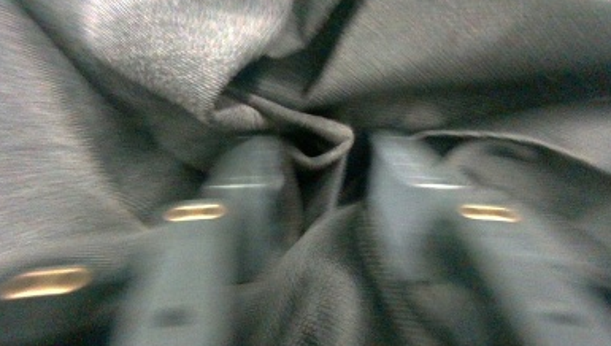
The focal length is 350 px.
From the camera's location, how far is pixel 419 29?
0.10m

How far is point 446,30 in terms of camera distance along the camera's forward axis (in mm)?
102

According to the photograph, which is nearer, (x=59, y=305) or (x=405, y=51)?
(x=59, y=305)

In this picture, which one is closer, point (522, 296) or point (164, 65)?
point (522, 296)

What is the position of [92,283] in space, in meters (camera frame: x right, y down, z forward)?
(-0.038, 0.020, 0.061)

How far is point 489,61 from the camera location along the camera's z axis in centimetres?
10.5

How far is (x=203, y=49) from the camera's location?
10.1cm

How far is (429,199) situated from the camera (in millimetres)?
82

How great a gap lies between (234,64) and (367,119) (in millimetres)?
54

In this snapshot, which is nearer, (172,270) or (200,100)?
(172,270)

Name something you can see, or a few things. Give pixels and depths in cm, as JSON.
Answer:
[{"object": "dark cloth", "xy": [164, 46], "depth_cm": 10.0}]

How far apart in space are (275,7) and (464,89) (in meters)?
0.07

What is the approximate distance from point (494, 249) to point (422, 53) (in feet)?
0.21

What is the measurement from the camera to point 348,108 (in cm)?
12.6

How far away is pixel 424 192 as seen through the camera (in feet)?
0.27

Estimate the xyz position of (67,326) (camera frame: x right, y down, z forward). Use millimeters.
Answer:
(-42, 27, 59)

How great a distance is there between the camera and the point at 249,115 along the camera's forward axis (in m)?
0.12

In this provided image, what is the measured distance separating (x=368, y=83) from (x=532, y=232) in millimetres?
65
